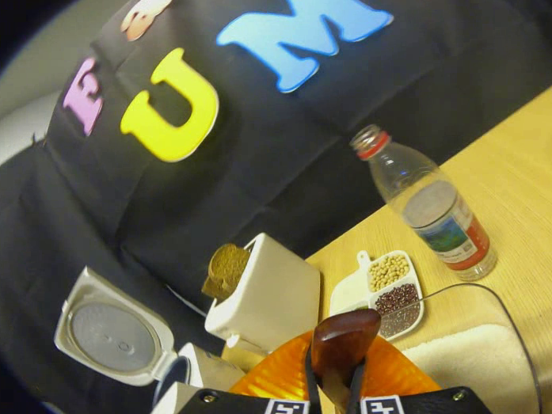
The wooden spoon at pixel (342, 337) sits 8.2 cm from the camera.
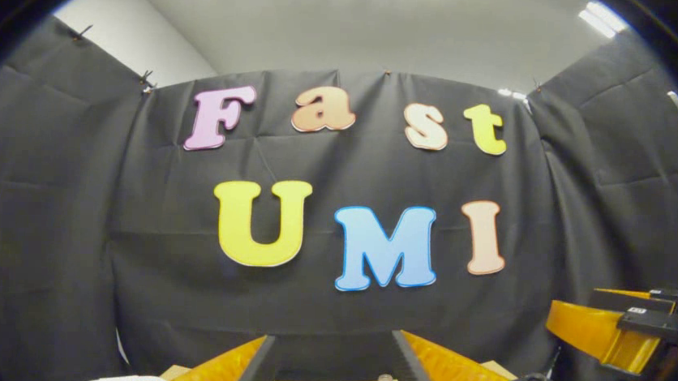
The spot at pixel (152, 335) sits 67.5 cm from the camera.
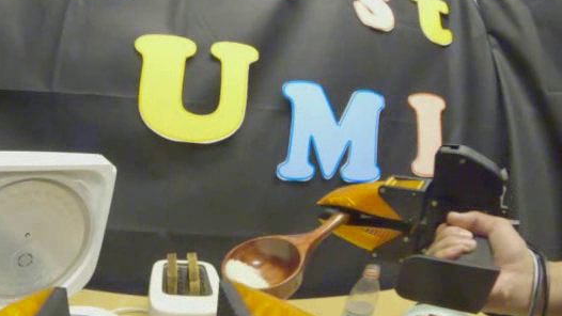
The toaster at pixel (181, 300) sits 54.0 cm from the camera.
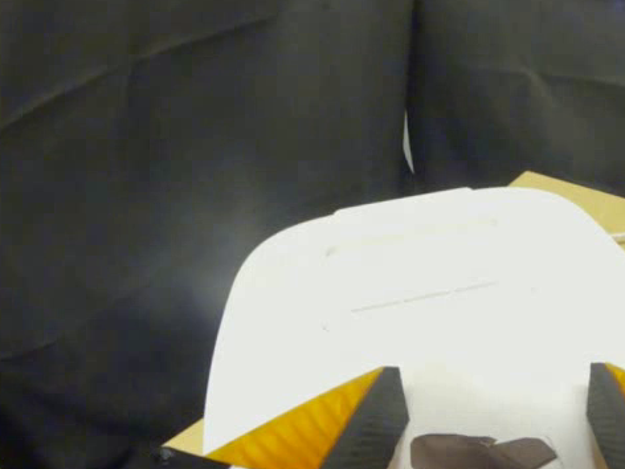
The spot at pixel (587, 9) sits 46.6 cm from the camera.
